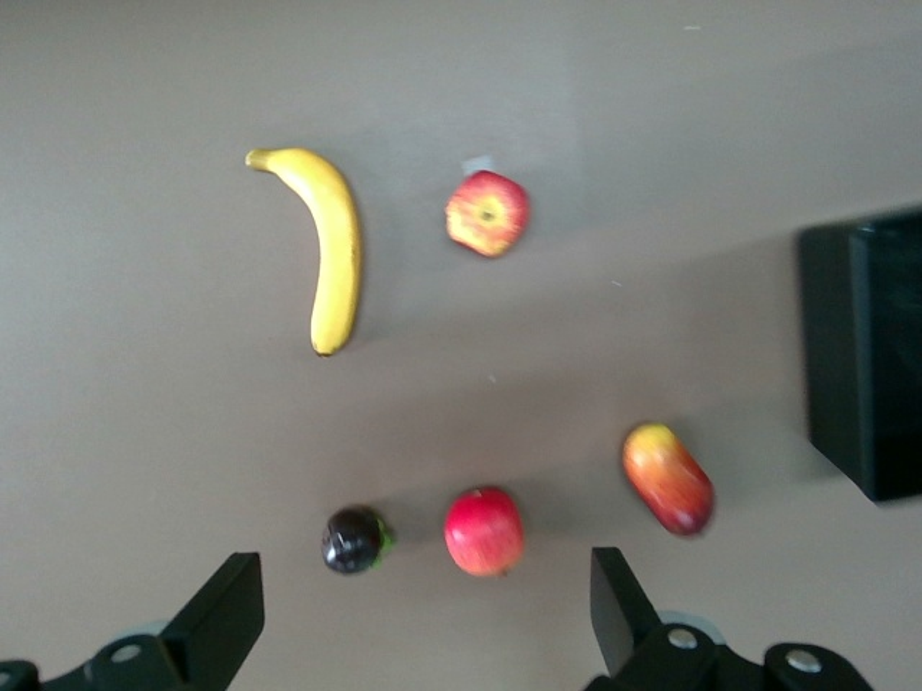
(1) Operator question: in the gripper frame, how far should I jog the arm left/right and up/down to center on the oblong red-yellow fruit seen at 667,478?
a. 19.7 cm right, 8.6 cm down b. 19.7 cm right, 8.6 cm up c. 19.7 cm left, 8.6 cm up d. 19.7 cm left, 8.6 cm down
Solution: a
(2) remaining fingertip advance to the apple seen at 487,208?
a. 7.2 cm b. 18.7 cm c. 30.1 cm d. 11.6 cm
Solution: c
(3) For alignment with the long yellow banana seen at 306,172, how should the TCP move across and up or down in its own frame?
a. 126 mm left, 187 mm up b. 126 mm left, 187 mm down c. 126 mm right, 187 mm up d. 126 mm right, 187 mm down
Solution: a
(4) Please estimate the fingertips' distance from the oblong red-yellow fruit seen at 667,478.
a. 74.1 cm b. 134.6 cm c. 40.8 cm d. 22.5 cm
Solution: c
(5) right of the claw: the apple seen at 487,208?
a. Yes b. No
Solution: a
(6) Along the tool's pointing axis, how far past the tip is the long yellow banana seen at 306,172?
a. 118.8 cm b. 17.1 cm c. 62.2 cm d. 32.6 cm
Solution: d
